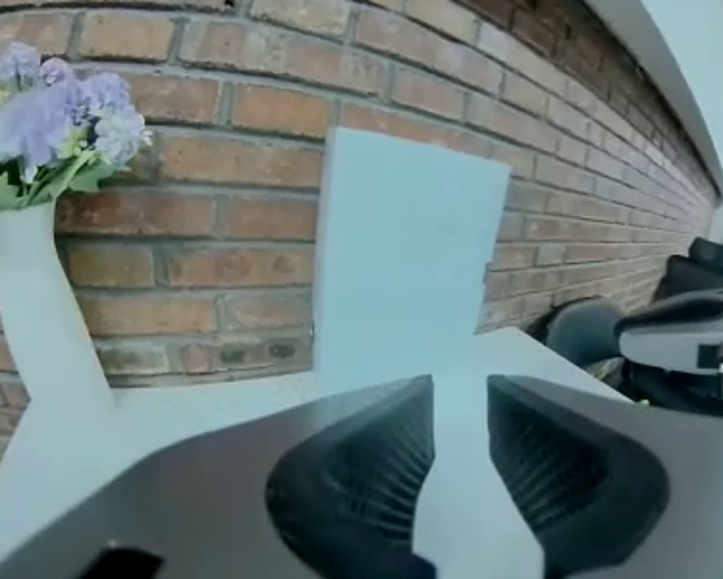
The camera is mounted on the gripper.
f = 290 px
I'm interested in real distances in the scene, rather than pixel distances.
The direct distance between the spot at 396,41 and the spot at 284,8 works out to 14 cm.
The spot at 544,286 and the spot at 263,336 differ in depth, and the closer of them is the spot at 263,336.
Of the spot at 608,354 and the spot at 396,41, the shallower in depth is the spot at 396,41.
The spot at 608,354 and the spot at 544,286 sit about 36 cm from each other.
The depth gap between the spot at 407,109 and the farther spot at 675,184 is 41 cm.
